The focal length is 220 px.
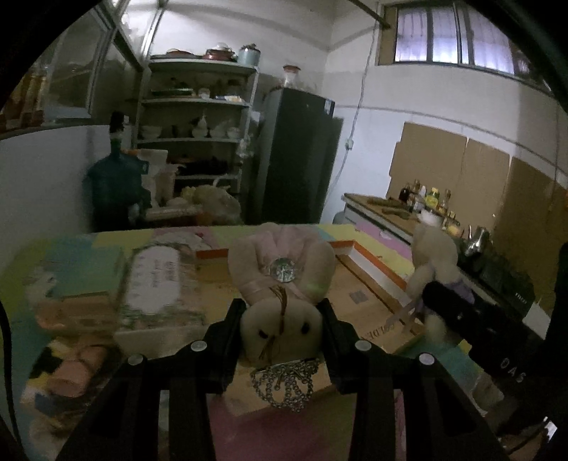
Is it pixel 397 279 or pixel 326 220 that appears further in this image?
pixel 326 220

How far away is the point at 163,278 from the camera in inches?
7.59

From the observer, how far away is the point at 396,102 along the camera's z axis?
1315 millimetres

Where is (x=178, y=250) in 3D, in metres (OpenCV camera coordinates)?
(-0.127, 0.004, 0.245)

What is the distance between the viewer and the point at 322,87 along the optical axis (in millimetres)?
2061

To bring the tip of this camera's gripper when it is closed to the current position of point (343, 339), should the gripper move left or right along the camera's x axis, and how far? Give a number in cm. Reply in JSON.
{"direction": "right", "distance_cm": 2.6}

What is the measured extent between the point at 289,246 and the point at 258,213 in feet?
6.441

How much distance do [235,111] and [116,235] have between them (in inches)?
76.53

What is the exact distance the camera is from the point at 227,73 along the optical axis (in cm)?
156.9

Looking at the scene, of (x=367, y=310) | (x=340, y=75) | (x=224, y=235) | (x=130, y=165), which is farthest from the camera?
(x=340, y=75)

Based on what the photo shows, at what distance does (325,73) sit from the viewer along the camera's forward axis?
1.965 m

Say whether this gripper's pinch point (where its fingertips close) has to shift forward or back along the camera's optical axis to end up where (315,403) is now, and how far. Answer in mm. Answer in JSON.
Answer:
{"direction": "forward", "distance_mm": 30}

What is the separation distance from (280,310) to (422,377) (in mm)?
63

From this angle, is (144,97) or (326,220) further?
(326,220)

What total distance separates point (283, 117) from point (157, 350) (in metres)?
1.888

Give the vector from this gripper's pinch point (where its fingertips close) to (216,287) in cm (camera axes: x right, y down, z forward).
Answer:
(-8.8, 1.9, 14.9)

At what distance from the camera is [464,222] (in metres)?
1.017

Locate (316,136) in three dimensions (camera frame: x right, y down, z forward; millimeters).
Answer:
(313, -1024, 1813)

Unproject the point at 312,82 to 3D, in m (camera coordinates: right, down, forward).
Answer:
(0.356, -1.930, 2.005)

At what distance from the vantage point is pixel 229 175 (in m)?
1.907

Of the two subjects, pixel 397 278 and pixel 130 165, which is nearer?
pixel 397 278

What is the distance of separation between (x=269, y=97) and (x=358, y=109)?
85.0cm

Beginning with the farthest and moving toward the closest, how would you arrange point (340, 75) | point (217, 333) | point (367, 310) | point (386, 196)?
point (340, 75), point (386, 196), point (367, 310), point (217, 333)

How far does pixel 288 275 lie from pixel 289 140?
1.894 m

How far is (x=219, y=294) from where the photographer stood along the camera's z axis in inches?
10.62

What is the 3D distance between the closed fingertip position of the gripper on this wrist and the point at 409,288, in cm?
10.3

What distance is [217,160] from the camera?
6.170 feet
